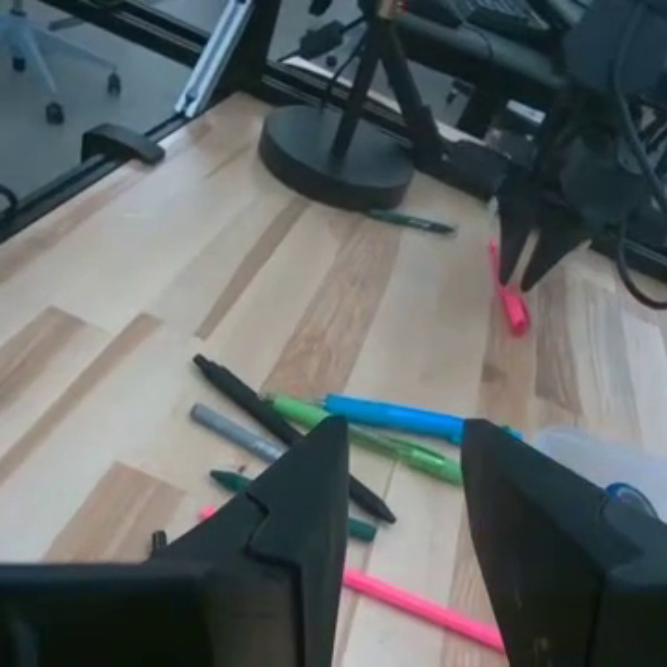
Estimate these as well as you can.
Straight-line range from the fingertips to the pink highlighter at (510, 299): 44 cm.
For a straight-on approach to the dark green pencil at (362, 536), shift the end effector 0 cm to the left and 14 cm down.
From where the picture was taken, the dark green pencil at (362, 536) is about 30 cm away.
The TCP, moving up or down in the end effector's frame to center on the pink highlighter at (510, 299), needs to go 10 cm down.
